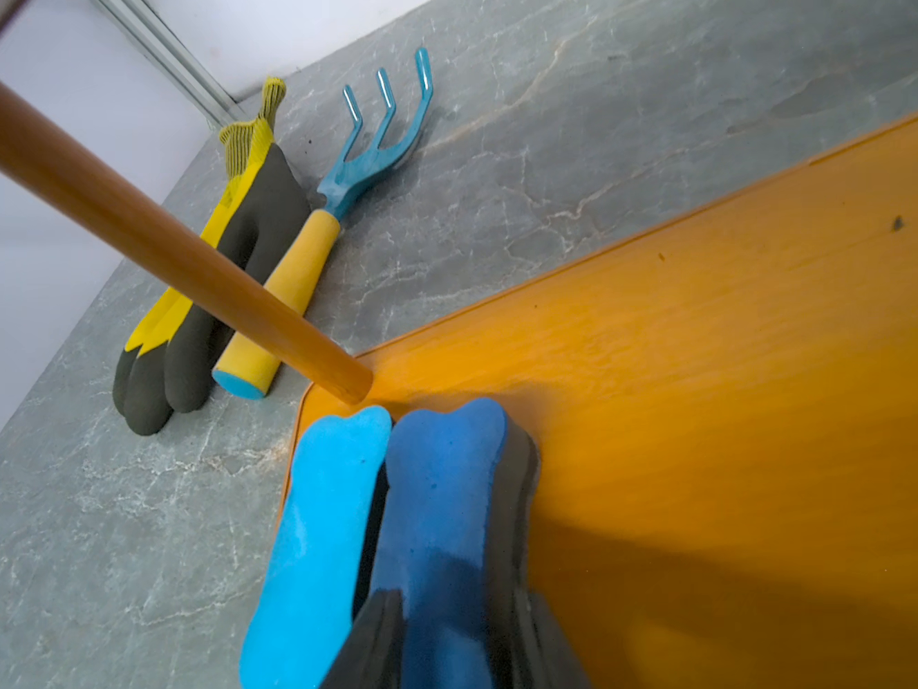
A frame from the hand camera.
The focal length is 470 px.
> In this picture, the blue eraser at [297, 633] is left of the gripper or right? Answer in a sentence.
To grasp the blue eraser at [297, 633], the jaws have to slide left.
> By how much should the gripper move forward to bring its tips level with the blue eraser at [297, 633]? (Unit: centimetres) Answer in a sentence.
To be level with the blue eraser at [297, 633], the gripper must still advance 1.0cm.
